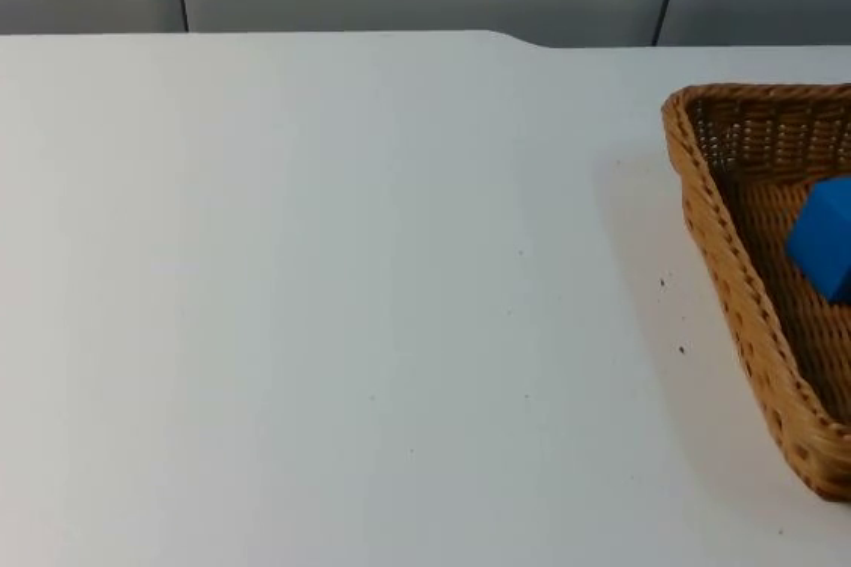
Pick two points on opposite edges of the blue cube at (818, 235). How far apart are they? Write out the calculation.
True size ≈ 6.2 cm
Endpoints: (818, 183), (818, 290)
Apparent size = 290 − 183 = 107 px
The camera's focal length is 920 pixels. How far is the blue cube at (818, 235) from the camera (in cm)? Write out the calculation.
Distance = focal length × true size ÷ apparent size = 920 × 6.2 ÷ 107 = 53.3 cm
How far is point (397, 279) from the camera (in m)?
0.564
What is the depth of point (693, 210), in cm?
54.3
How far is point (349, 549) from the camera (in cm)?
44.0
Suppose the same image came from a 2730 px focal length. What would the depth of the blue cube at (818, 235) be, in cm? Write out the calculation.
Distance = focal length × true size ÷ apparent size = 2730 × 6.2 ÷ 107 = 158.2 cm
